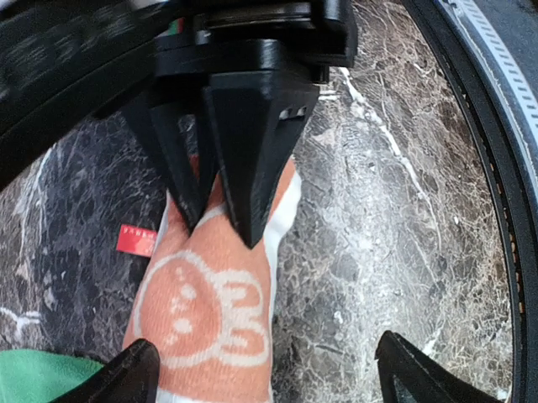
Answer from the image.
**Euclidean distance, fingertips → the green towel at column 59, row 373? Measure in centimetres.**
about 15.1 centimetres

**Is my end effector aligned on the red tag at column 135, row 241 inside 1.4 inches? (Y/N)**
N

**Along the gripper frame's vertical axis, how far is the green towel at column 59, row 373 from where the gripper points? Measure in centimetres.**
down by 6.8 centimetres

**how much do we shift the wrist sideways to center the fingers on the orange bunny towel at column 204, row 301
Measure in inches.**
left by 1.0 inches

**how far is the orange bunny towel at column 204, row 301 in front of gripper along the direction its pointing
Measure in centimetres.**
about 1.7 centimetres

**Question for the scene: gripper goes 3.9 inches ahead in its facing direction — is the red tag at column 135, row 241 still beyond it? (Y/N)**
N

